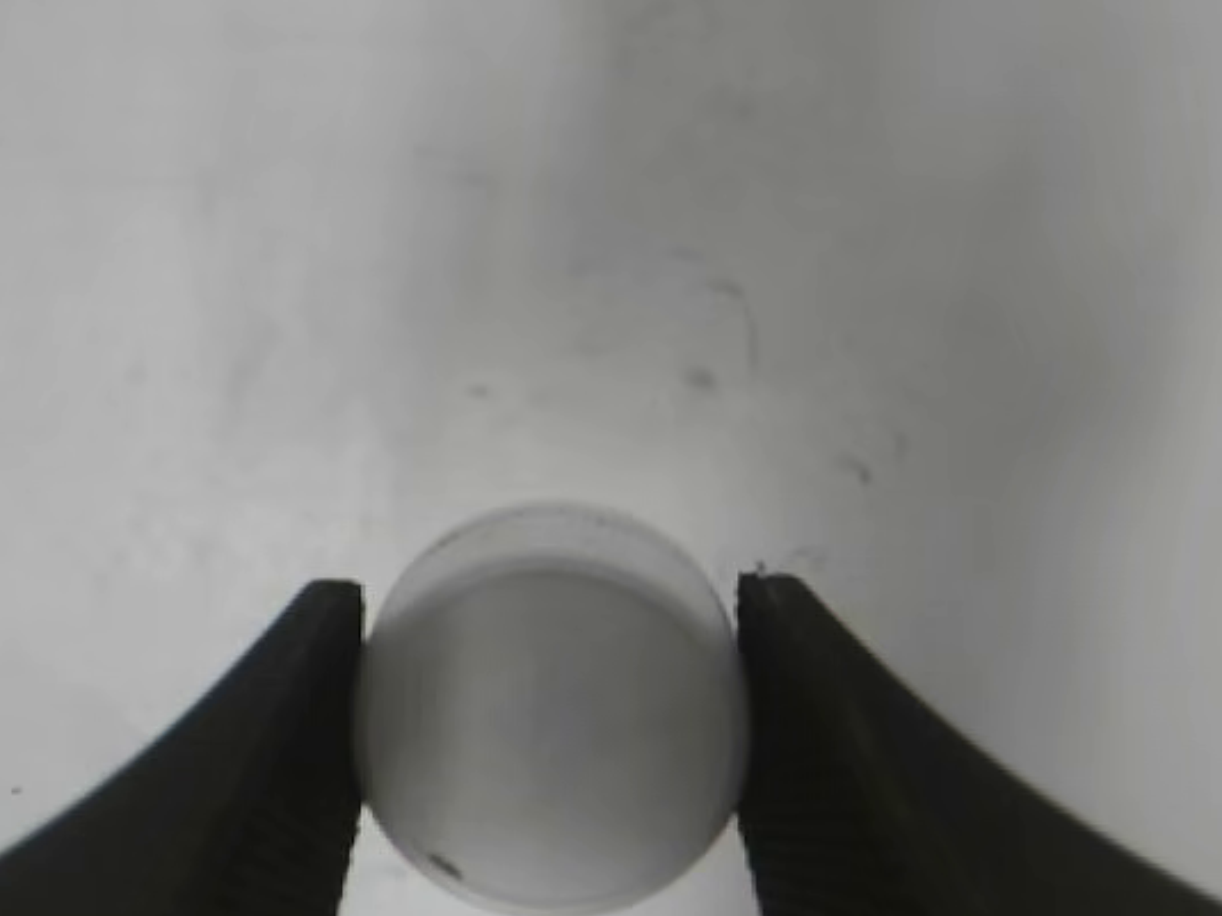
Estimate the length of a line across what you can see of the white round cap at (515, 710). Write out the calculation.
Actual size ≈ 3.6 cm
Endpoints: (357, 710), (743, 710)
Size in pixels = 743 − 357 = 386 px
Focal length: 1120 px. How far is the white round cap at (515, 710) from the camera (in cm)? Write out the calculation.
Depth = focal length × actual size ÷ size in pixels = 1120 × 3.6 ÷ 386 = 10.4 cm
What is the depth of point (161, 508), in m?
0.18
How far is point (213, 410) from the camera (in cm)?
17.3
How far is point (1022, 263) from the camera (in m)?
0.16
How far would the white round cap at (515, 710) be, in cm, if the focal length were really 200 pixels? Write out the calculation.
Depth = focal length × actual size ÷ size in pixels = 200 × 3.6 ÷ 386 = 1.9 cm
